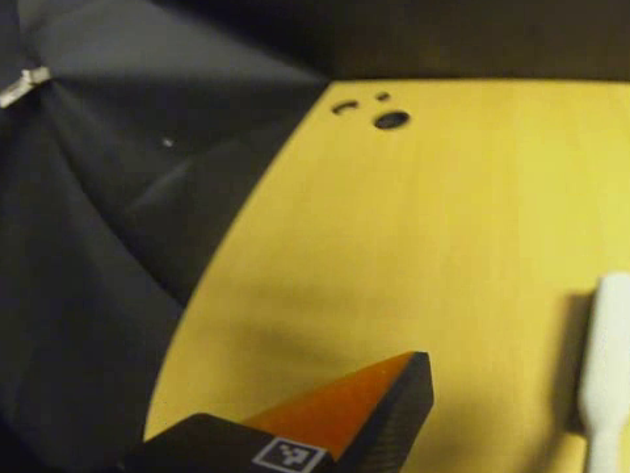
Question: How far apart are the spot at pixel (169, 164) and the wooden table @ (473, 214) in real space, point to point?
Answer: 23.7 inches

Question: Tell me: the spot at pixel (572, 210) or the spot at pixel (441, 15), which is nearer the camera?
Answer: the spot at pixel (572, 210)

Question: What's the distance from my viewpoint to the spot at pixel (423, 178)?
Answer: 18.0 inches

Question: How far does the camera sit from the wooden table @ (473, 214)?
Answer: 15.7 inches

